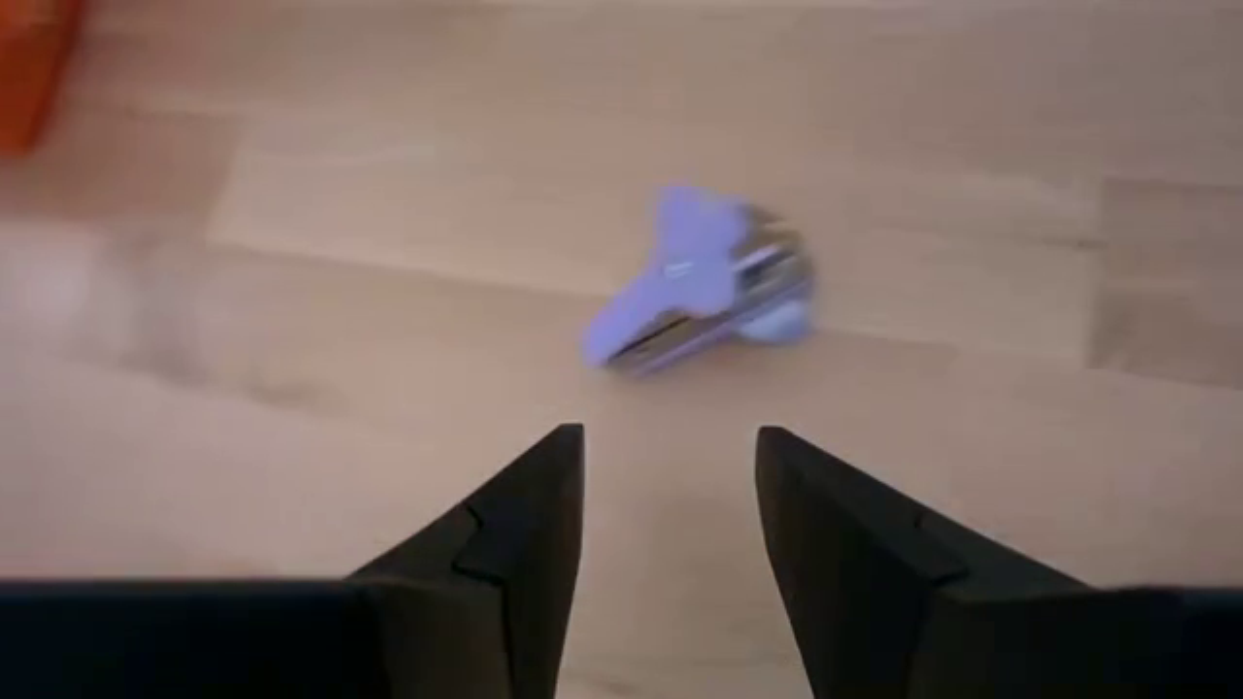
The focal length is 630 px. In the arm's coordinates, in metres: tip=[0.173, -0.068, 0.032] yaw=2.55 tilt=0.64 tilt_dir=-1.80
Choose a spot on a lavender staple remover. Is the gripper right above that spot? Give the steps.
Lavender staple remover: at (702, 286)
Where the gripper would land: (713, 469)
Error right in the picture ~ 0.002 m
Error up in the picture ~ 0.041 m
Picture right, in the arm's axes = (cos(yaw), sin(yaw)) = (cos(2.55), sin(2.55)) = (-0.830, 0.558)
Picture up, in the arm's axes = (-sin(yaw), cos(yaw)) = (-0.558, -0.830)
Move = error right * picture right + error up * picture up = 0.002 * (-0.830, 0.558) + 0.041 * (-0.558, -0.830) = (-0.025, -0.033) m
Target = tip + move = (0.173, -0.068) + (-0.025, -0.033) = (0.148, -0.101) m
Length of the move = sqrt((-0.025)**2 + (-0.033)**2) = 0.041 m
Lined up (within 0.02 m)? 0.041 >= 0.02, so no
